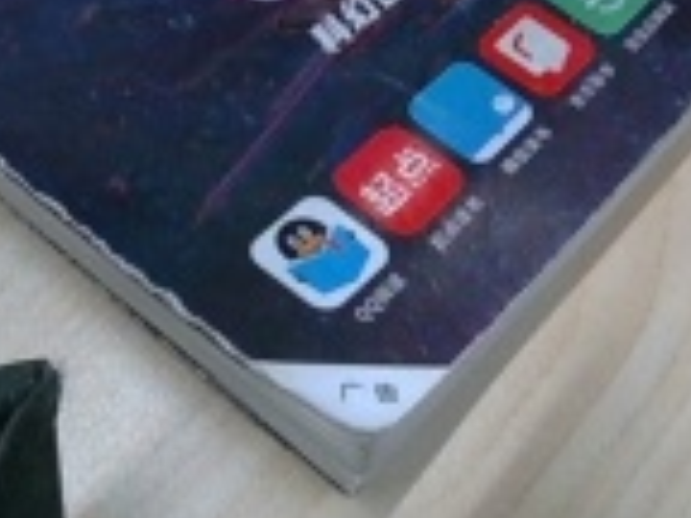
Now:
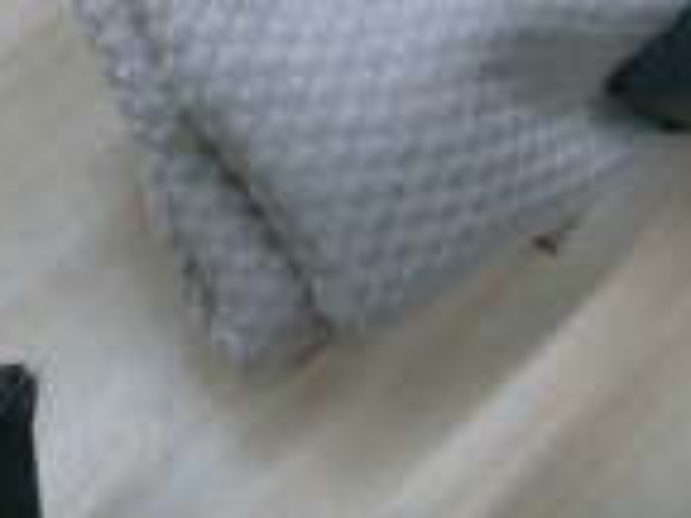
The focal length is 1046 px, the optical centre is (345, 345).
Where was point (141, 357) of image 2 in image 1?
out of view
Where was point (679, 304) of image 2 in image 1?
out of view
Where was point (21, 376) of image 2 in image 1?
on the gripper
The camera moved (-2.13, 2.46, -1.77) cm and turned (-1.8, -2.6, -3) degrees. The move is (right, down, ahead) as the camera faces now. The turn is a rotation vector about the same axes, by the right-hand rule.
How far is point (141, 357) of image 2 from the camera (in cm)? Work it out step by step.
In image 1: out of view, so can't triangulate
Depth by eye ~ 12.5 cm
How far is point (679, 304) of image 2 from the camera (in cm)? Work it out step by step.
In image 1: out of view, so can't triangulate
Depth by eye ~ 13.3 cm
